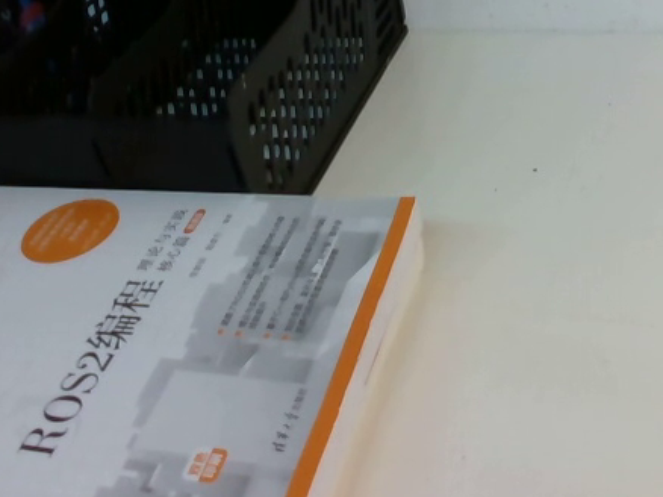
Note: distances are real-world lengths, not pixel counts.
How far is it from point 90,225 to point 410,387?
0.618 feet

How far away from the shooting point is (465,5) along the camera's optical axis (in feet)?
2.135

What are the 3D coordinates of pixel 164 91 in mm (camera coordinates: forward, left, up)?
(609, 109, 103)

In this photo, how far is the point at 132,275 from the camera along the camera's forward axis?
44.2cm

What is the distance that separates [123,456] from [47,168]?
207 millimetres

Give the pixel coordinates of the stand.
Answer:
(283,8)

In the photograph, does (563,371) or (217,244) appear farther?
(217,244)

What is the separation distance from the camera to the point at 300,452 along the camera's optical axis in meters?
0.346

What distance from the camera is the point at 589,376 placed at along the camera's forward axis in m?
0.400

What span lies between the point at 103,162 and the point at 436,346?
0.667ft

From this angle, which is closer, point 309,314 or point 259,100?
point 309,314

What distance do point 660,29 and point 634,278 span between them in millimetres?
246

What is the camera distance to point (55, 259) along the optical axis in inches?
18.29

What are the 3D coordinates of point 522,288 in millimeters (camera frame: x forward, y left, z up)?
(448, -94, -20)

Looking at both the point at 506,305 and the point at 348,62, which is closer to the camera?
the point at 506,305

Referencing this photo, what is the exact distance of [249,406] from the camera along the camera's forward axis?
0.367 m

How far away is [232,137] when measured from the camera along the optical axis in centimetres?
45.1

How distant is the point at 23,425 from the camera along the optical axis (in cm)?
38.6
